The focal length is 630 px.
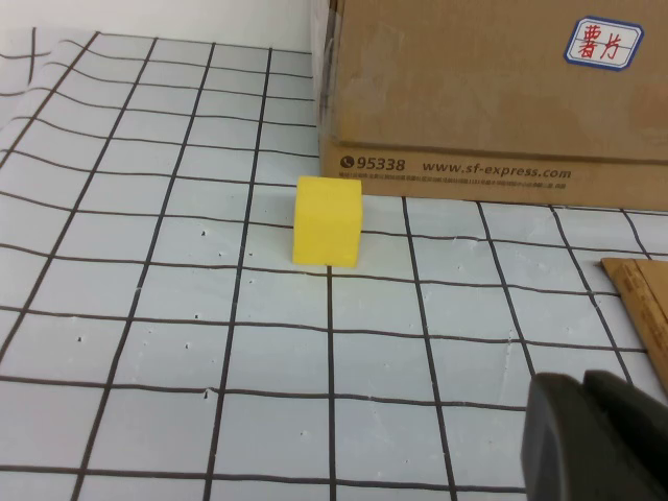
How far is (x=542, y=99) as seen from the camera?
0.35 m

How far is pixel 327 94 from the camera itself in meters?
0.36

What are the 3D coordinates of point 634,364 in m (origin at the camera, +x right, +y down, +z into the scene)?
(0.153, 0.054, 0.319)

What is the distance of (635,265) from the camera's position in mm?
355

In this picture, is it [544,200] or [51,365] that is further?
[544,200]

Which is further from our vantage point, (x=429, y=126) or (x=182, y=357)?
(x=429, y=126)

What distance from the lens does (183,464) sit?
0.827ft

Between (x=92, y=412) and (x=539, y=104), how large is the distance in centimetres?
28.0

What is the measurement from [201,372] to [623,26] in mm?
274

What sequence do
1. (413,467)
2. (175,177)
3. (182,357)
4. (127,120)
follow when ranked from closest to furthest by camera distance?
(413,467) < (182,357) < (175,177) < (127,120)

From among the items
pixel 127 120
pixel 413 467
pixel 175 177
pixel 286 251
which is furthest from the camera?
pixel 127 120

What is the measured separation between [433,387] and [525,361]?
5.2cm

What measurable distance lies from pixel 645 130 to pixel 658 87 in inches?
1.15

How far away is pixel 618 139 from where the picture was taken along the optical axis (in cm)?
37.7

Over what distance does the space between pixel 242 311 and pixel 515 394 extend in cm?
13.7

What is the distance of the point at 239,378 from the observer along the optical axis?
286 mm

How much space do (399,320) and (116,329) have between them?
0.14 metres

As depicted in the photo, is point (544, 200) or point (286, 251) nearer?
point (286, 251)

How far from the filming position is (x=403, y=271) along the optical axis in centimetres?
35.2

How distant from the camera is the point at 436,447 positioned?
27.1 cm

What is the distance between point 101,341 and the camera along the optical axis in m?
0.29

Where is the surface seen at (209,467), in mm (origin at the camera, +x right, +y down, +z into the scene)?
(-48, 83, 252)

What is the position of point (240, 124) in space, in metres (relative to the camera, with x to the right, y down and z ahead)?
(-0.064, -0.096, 0.453)
